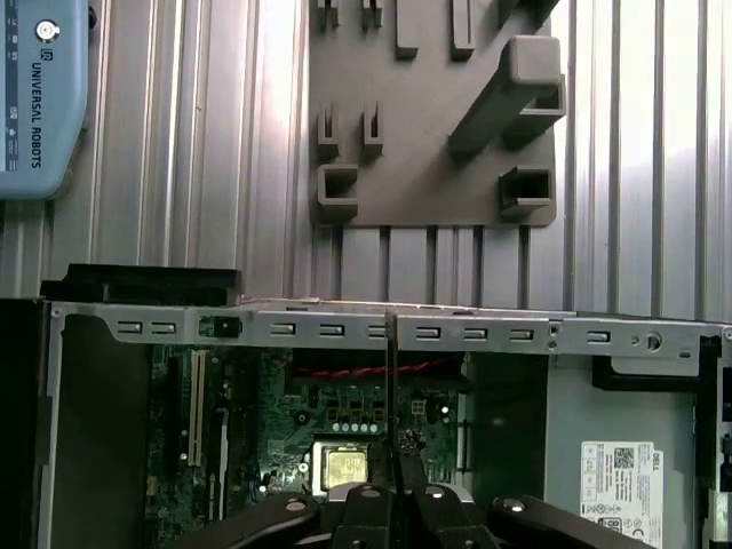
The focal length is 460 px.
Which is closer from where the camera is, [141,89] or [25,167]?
[25,167]

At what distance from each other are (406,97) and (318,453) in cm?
29.8

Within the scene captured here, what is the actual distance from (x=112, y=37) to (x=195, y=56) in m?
0.070

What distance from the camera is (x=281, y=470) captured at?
0.358m

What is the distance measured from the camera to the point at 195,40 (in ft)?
1.238

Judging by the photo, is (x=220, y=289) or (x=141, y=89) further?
(x=141, y=89)

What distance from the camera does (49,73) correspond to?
0.335 m

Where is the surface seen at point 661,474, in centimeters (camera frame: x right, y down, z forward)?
(15.0, 9.8, 22.6)

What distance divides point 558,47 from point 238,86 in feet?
0.829

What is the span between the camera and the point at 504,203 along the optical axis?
1.210 ft

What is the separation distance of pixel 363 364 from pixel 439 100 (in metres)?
0.257

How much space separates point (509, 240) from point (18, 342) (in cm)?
33.9

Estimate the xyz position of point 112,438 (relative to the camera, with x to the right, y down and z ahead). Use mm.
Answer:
(-170, 106, 302)

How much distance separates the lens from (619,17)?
1.303ft

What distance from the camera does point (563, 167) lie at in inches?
15.36

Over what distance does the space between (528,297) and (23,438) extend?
13.73 inches

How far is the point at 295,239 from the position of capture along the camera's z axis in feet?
1.235

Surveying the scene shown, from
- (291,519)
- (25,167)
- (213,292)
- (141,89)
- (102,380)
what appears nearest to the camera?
(291,519)

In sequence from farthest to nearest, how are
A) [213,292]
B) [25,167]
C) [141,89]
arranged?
[141,89], [25,167], [213,292]

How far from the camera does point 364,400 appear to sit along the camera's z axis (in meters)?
0.362

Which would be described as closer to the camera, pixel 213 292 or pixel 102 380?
pixel 213 292

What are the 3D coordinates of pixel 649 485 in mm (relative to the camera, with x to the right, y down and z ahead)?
(144, 103, 226)

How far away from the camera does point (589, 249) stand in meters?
0.388
